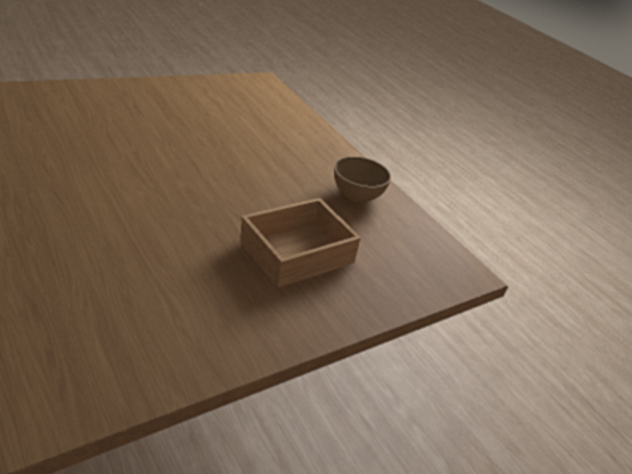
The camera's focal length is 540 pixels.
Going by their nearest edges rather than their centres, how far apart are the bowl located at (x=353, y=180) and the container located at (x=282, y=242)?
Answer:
0.09 metres.
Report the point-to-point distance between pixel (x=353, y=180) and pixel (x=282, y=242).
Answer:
0.27 metres.
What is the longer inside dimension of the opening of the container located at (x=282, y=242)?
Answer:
0.15 metres.
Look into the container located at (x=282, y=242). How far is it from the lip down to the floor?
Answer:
0.05 metres.
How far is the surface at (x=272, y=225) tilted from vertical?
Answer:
1 deg.
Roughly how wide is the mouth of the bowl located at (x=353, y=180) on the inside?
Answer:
0.11 metres.
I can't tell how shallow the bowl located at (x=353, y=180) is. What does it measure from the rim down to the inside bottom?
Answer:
0.05 metres.
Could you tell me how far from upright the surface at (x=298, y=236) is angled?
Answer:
90 deg.
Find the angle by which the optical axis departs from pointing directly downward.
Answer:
53 deg.
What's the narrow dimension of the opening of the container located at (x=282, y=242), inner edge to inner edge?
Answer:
0.12 metres.
